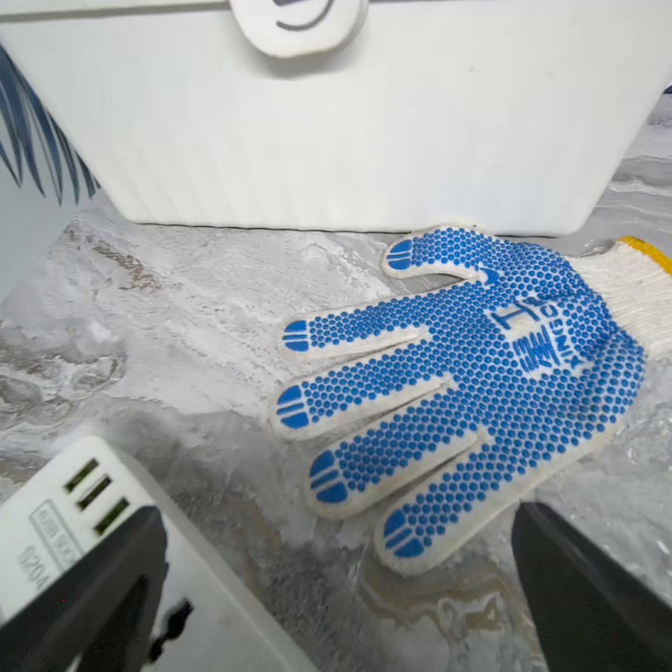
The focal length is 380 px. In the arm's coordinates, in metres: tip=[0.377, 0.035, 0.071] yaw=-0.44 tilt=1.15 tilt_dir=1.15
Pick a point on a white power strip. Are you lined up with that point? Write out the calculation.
White power strip: pixel (92, 486)
Spot straight below the gripper: (354, 568)
Offset right in the image ~ -0.093 m
Offset up in the image ~ 0.022 m
Image right, in the arm's axes = (cos(yaw), sin(yaw)) = (cos(-0.44), sin(-0.44)) = (0.905, -0.426)
Image up, in the arm's axes = (-sin(yaw), cos(yaw)) = (0.426, 0.905)
Move = offset right * image right + offset up * image up = -0.093 * (0.905, -0.426) + 0.022 * (0.426, 0.905) = (-0.075, 0.060) m
New position = tip + move = (0.377, 0.035) + (-0.075, 0.060) = (0.302, 0.095) m
Length of the move = sqrt((-0.075)**2 + 0.060**2) = 0.096 m
Lined up (within 0.02 m)? 0.096 >= 0.02, so no
